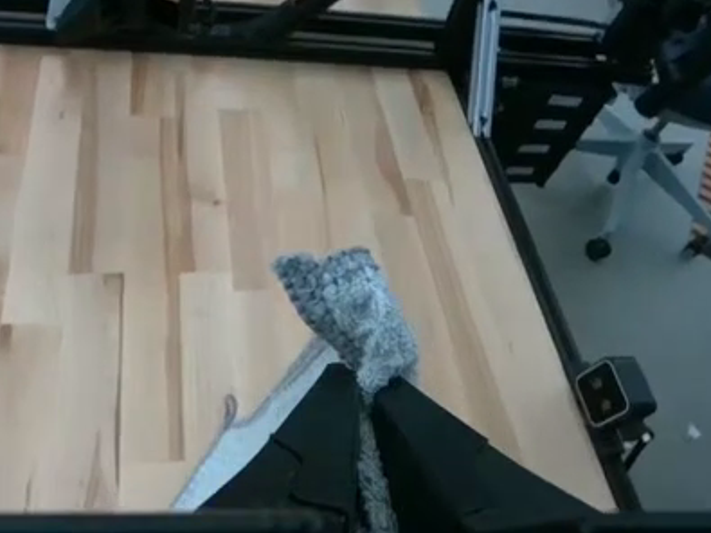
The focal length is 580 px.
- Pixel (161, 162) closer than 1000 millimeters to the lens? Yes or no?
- yes
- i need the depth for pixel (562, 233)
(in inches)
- 72.4 inches
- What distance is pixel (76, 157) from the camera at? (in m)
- 0.511 meters
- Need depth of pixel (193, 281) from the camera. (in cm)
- 46.9 centimeters
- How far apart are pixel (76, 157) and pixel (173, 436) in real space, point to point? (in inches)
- 10.9 inches
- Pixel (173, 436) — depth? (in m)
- 0.395 meters
